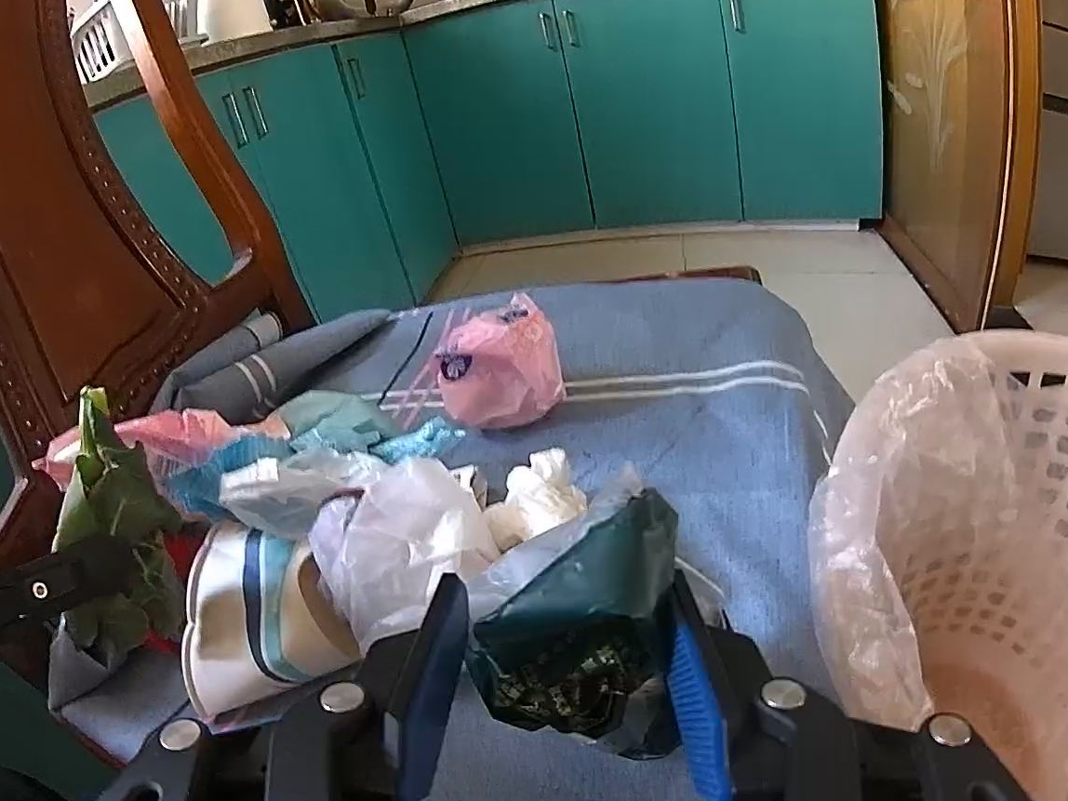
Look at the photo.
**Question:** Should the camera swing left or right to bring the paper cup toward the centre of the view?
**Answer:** left

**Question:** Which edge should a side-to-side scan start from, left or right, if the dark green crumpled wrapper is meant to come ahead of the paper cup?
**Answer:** right

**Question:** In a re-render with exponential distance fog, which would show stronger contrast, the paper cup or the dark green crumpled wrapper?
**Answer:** the dark green crumpled wrapper

